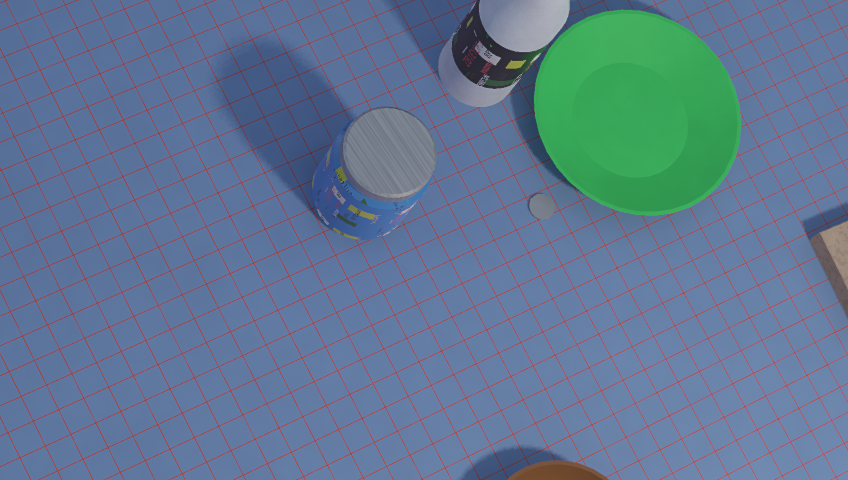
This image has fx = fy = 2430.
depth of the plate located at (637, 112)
1.86 meters
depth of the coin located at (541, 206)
1.82 meters
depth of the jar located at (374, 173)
1.68 meters
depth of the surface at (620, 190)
1.82 meters
